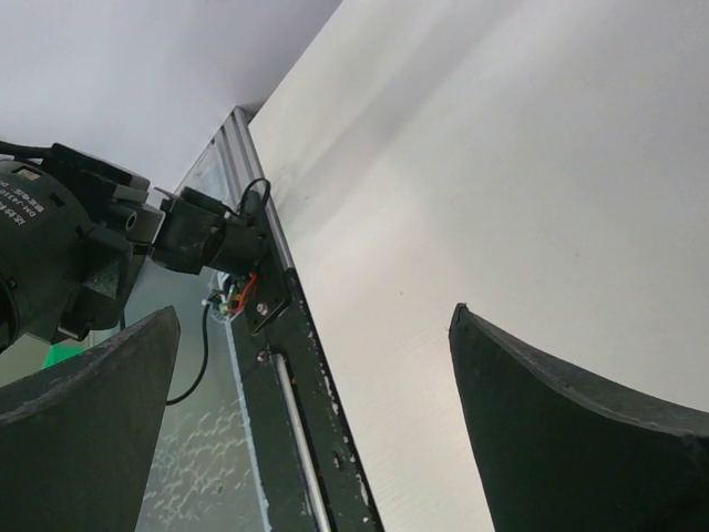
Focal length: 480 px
Q1. Next, the distance between point (151, 327) and point (297, 492). (Unit: millimeters)
A1. 359 mm

Q2. Please report the distance between the lens and point (182, 115). (Unit: millimeters)
A2. 750 mm

Q3. Where along the depth axis is point (151, 327), counting from the camera, in millimeters?
A3. 121 mm

Q4. How far away from the viewer does point (361, 192) sit, in millimeters?
A4. 495 mm

Q5. what is distance of point (636, 483) to the camera
(Unit: millimeters)
A5. 66 mm

Q6. Could you estimate how far point (297, 492) is from the camera, in millimeters?
A6. 427 mm

Q7. I'd like the distance from the camera to point (240, 484). (Unit: millimeters)
A7. 483 mm

Q8. Let me know the depth of point (140, 297). (Unit: millimeters)
A8. 817 mm

